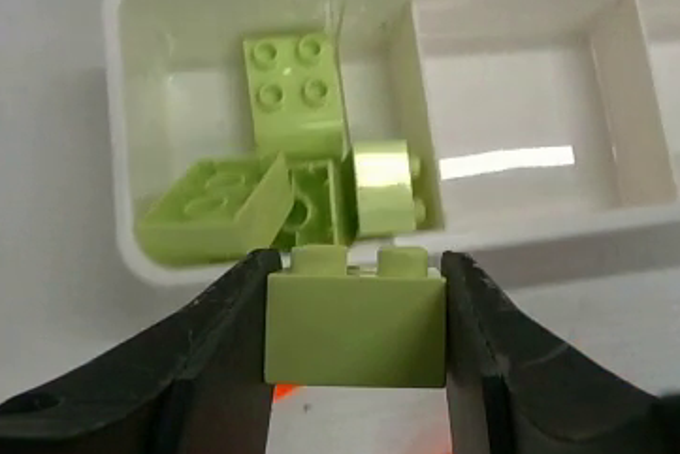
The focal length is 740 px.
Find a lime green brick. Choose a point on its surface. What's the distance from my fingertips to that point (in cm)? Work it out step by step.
Where the fingertips would meet: at (373, 268), depth ~ 14.9 cm
Lime green brick: at (349, 328), depth ~ 13.0 cm
Ahead = object depth - fingertip depth = 13.0 - 14.9 = -1.9 cm
Right of the fingertips ~ -0.3 cm
Down from the fingertips ~ 0.9 cm
Straight-line distance = sqrt(ahead**2 + right**2 + down**2) = sqrt((-1.9)**2 + (-0.3)**2 + 0.9**2) = 2.1 cm
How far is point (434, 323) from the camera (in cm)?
13.1
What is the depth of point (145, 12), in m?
0.234
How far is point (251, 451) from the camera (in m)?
0.113
